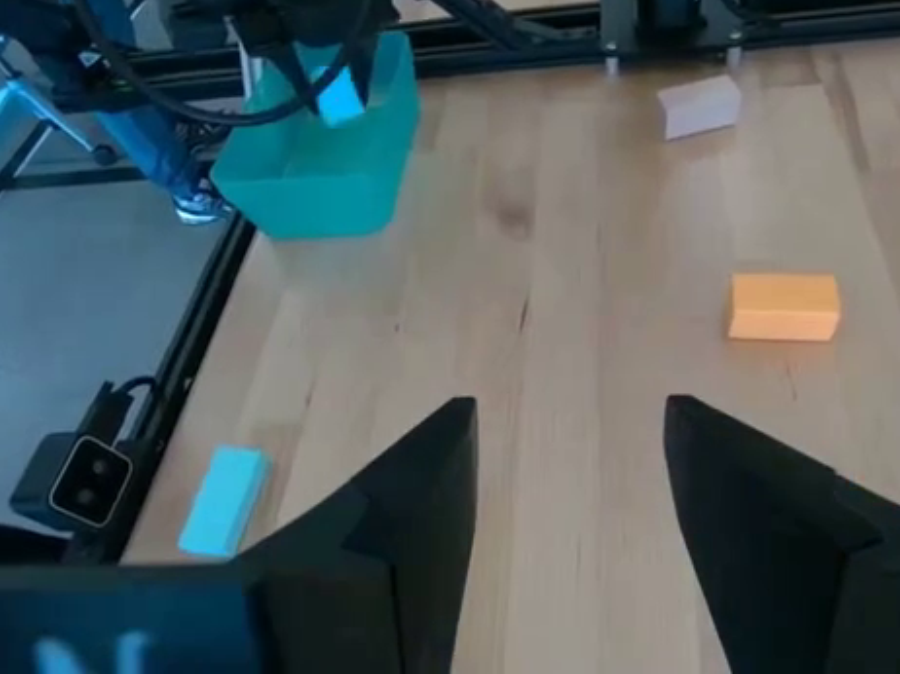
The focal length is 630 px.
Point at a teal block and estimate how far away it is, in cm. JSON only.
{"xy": [234, 480], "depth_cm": 37.8}
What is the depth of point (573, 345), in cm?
41.5
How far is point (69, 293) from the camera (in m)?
1.75
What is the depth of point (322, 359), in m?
0.44
